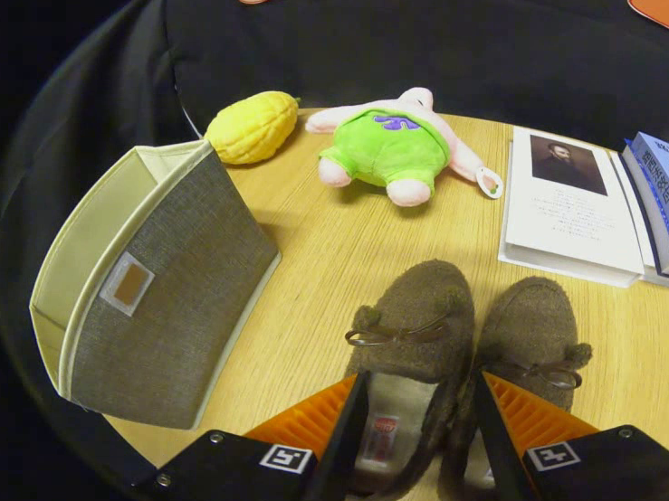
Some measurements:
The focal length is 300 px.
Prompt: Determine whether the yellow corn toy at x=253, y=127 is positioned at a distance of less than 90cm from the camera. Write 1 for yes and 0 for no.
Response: 1

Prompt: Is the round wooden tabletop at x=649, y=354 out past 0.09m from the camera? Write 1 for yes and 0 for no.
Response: 1

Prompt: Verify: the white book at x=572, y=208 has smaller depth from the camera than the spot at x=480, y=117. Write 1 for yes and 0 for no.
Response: 1

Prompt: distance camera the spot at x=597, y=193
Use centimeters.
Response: The spot at x=597, y=193 sits about 25.2cm away.

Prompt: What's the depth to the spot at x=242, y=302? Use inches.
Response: Maybe 11.9in.

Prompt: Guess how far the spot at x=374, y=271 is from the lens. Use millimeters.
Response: Somewhere near 303mm.

